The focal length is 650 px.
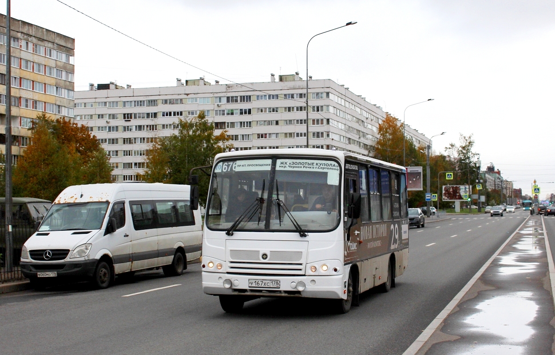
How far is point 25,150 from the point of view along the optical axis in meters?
46.4

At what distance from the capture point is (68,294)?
43.7 feet

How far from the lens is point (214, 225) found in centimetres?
970

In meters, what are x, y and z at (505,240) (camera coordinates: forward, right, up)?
(30.61, 10.67, -2.97)

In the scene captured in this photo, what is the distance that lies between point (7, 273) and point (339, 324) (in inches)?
371

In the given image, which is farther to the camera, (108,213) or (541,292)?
(108,213)

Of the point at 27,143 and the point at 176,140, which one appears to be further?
the point at 27,143

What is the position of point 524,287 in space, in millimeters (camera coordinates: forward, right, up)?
(13133, 4962, -2220)

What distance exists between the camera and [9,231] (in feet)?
49.5

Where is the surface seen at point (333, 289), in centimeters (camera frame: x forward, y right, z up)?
(912, 78, -157)

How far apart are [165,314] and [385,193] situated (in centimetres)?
476

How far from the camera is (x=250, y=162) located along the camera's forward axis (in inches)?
389

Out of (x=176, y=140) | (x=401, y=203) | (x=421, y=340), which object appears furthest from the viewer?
(x=176, y=140)

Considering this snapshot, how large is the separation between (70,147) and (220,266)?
187ft

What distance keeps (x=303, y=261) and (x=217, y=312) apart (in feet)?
6.14

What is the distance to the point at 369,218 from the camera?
11117 mm

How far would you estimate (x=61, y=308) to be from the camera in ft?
36.5

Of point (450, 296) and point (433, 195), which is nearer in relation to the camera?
point (450, 296)

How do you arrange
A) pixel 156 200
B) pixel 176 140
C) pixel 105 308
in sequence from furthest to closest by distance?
pixel 176 140 → pixel 156 200 → pixel 105 308

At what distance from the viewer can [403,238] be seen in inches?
557

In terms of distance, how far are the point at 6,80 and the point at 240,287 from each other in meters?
9.70

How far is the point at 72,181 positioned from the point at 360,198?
3152cm

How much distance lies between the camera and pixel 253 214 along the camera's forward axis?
31.1ft
